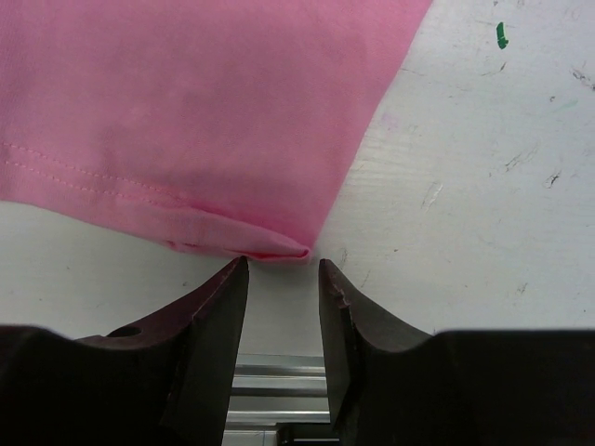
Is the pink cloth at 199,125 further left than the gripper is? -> yes
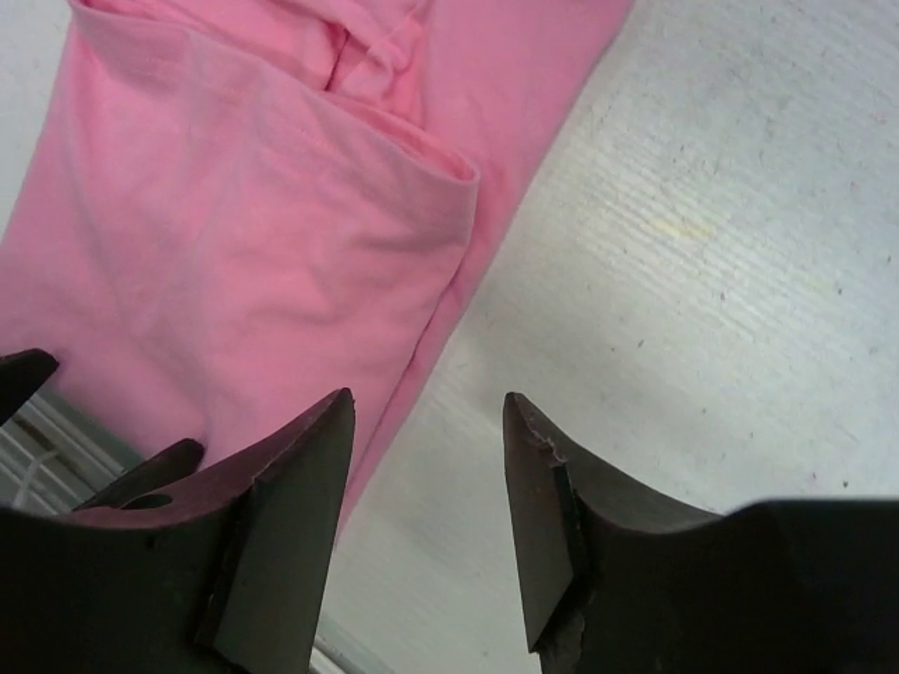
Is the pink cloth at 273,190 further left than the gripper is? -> yes
